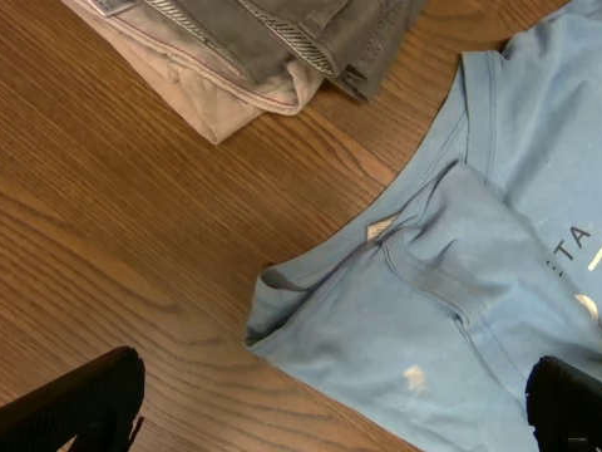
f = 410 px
1. What's the range from the camera to point (x=373, y=30)?
Its depth is about 0.196 metres.
2. Of the two, point (x=358, y=75) and point (x=516, y=304), which one is farther back?
Point (x=516, y=304) is further away.
3. What's the distance from my viewpoint to point (x=383, y=193)?
Maybe 0.274 metres.
4. Checking: how far is point (x=487, y=111) from my camera right now?
I'd estimate 0.263 metres.
5. More than 0.67 metres between the camera and point (x=286, y=301)? Reply YES or NO.
NO
6. Could you check if point (x=575, y=274) is closer to the camera than 0.35 metres? Reply YES or NO.
YES
7. How far apart, point to point, are point (x=575, y=274) and point (x=286, y=301)?
Best guess: 0.199 metres.
